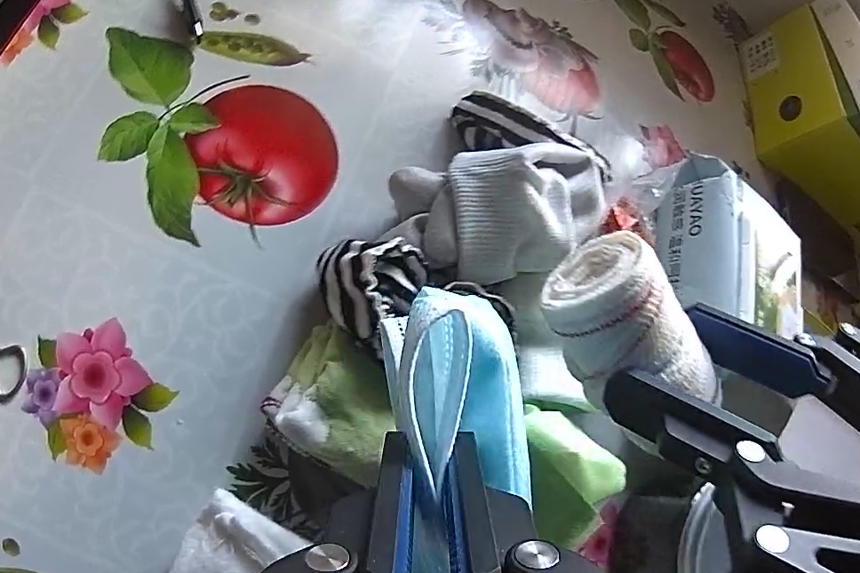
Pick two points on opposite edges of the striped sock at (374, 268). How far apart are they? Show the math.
Real span: about 3.6 cm
Opposite edges: (339, 325), (394, 237)
Apparent span = sqrt((394 - 339)^2 + (325 - 237)^2) = 104 px
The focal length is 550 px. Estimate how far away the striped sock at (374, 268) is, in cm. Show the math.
Depth = focal length * real span / apparent span = 550 * 3.6 / 104 = 19.0 cm
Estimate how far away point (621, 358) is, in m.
0.152
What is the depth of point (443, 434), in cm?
11.9
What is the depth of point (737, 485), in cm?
11.4
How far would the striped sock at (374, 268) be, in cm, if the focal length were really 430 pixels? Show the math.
Depth = focal length * real span / apparent span = 430 * 3.6 / 104 = 14.9 cm
